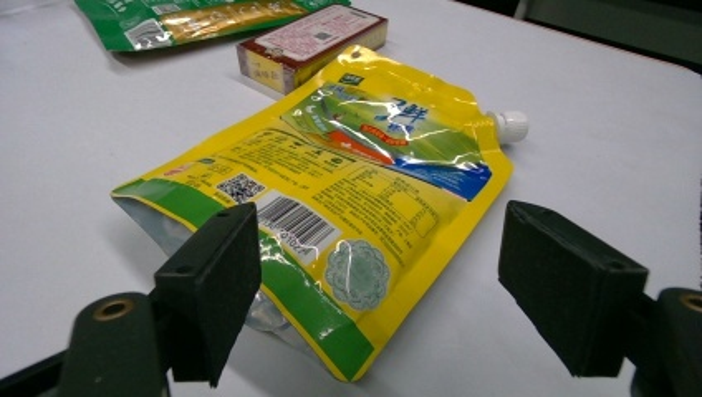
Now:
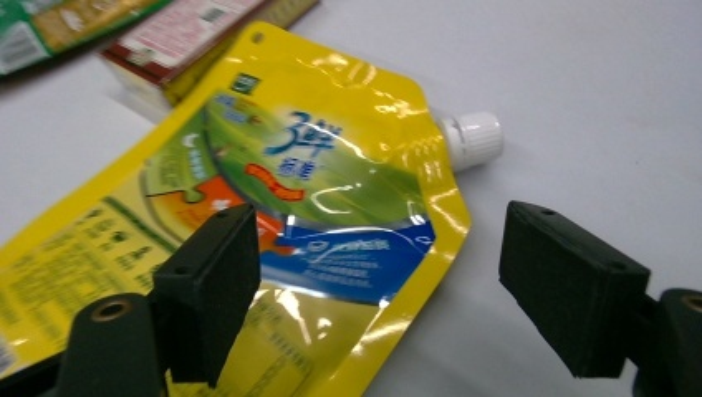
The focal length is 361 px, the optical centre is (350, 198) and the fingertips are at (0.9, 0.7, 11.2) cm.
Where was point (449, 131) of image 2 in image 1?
[498, 118]
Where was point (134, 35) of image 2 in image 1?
[264, 38]
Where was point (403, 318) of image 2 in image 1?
[480, 209]
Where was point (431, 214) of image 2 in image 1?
[487, 160]
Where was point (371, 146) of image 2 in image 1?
[449, 121]
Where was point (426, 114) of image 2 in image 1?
[478, 111]
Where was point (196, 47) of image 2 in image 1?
[316, 52]
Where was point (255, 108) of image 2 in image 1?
[364, 93]
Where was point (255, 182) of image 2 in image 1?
[369, 135]
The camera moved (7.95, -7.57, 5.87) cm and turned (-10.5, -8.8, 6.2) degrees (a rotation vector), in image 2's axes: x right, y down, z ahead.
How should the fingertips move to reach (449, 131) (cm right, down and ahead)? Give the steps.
Same point in image 1: (498, 118)
Lens distortion: small
With the camera's turn undone = (498, 118) rotated by (10.5, 8.8, -6.2) degrees = (566, 13)
Disparity in y = 13 - 131 = -118 px
Pixels from centre = 13 - 198 = -185 px
Depth = (focal length · move down - pixels from centre · move ahead) / disparity = (361 · (-7.57) - (-185) · 5.87) / (-118) = (-2732.77 - (-1085.95)) / (-118) = -1646.82 / (-118) = 14.0 cm
Right of the camera = (x - centre x) · depth / focal length = (449 - 350) · 14.0 / 361 = 3.8 cm
Down from the camera = (y - centre y) · depth / focal length = (131 - 198) · 14.0 / 361 = -2.6 cm
From the fingertips = (right, down, depth) - fingertips = (3.8, -2.6, 14.0) - (0.9, 0.7, 11.2) = (2.9, -3.3, 2.8) cm
Between the fingers? no
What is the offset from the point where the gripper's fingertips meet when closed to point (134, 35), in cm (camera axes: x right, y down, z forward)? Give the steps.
Same point in image 1: (264, 38)
Lens distortion: small
With the camera's turn undone = (264, 38) rotated by (10.5, 8.8, -6.2) degrees = (294, -34)
Disparity in x = 294 - 134 = 160 px
Pixels from centre = 294 - 350 = -56 px
Depth = (focal length · move right - pixels from centre · move ahead) / disparity = (361 · 7.95 - (-56) · 5.87) / 160 = (2869.95 - (-328.72)) / 160 = 3198.67 / 160 = 20.0 cm
Right of the camera ≈ -12.1 cm
Down from the camera ≈ -9.1 cm
From the fingertips = (right, down, depth) - fingertips = (-12.1, -9.1, 20.0) - (0.9, 0.7, 11.2) = (-13.0, -9.8, 8.8) cm
Between the fingers? no
